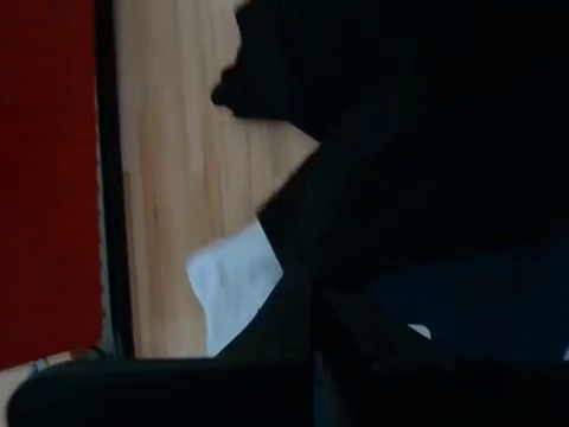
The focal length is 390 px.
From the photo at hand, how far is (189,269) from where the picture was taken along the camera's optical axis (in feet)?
1.159

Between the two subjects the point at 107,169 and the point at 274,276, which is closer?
the point at 274,276

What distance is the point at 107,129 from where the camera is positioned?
51.7 centimetres

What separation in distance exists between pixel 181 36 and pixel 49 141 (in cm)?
19.6

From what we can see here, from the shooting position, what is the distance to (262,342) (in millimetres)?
63

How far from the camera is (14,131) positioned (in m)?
0.412

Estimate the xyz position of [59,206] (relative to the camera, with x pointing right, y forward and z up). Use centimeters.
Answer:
(-26.5, 45.2, 0.8)

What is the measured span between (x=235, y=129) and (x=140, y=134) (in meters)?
0.164

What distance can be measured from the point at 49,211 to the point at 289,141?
0.968ft

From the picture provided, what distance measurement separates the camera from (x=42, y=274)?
1.433 feet

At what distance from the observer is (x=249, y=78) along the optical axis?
37.4cm

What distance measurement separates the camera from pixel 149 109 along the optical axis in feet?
1.591

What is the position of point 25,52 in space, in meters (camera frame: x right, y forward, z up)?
(-0.285, 0.421, 0.176)

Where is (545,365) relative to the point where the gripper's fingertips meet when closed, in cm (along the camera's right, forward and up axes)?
(1.4, -7.3, 0.6)

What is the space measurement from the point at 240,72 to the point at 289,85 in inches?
2.76

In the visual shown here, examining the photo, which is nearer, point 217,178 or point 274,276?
point 274,276

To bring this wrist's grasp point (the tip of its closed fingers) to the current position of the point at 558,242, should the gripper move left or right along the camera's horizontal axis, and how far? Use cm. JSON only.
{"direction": "right", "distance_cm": 12.9}

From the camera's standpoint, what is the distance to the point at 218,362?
0.036 metres

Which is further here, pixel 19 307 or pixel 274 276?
pixel 19 307

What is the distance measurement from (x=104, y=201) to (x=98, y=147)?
0.231ft

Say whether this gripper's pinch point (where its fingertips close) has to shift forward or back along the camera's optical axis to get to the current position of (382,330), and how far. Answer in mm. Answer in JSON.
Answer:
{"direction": "back", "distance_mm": 42}

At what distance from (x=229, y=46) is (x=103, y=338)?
1.309ft

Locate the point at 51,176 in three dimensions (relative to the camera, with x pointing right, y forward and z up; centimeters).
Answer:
(-27.0, 44.4, 4.3)

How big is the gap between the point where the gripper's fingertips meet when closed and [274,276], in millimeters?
214

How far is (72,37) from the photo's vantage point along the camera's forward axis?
1.539ft
